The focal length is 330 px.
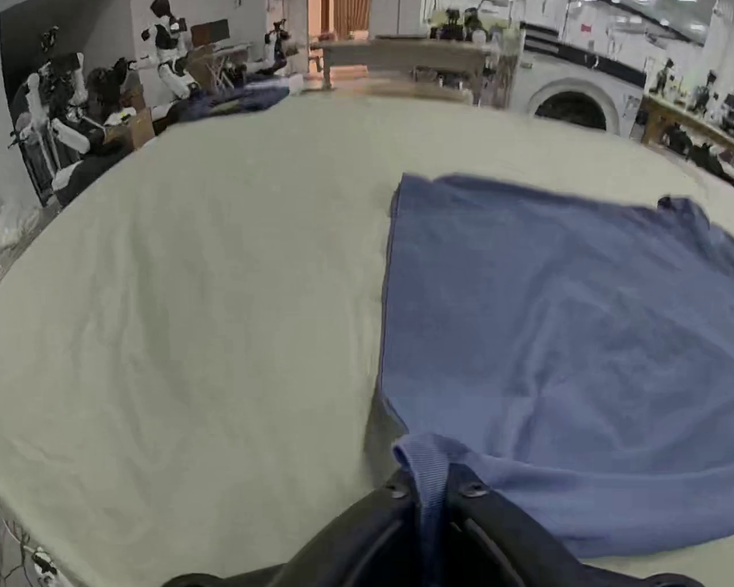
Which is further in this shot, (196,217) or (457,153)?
(457,153)

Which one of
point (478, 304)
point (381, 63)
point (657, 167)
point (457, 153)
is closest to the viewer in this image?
point (478, 304)

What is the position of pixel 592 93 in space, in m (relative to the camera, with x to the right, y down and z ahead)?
(0.886, -0.881, 0.987)

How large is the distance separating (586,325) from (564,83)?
1.326 metres

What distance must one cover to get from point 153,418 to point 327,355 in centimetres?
14.2

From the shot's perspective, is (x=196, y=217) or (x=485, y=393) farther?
(x=196, y=217)

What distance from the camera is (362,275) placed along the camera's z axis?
290 mm

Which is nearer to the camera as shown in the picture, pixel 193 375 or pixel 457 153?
pixel 193 375

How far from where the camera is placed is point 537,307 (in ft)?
0.835

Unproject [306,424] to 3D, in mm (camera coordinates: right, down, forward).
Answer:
(-41, 82, 196)

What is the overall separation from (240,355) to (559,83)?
147.4 cm

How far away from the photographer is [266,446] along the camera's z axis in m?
0.187

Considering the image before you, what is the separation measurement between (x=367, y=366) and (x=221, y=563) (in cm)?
16.2

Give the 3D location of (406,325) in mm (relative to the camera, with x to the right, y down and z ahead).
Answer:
(30, 24, 247)

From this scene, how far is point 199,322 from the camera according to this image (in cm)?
26.2

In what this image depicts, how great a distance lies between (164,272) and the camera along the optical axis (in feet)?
1.027

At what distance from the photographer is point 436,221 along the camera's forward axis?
34.2 centimetres

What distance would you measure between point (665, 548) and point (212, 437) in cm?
29.5

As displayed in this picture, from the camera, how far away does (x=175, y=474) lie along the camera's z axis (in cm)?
17.3

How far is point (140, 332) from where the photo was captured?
25.8 centimetres

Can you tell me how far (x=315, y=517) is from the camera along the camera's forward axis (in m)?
0.156

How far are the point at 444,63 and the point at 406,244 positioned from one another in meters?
1.371

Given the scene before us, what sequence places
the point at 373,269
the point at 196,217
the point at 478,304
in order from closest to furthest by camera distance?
1. the point at 478,304
2. the point at 373,269
3. the point at 196,217
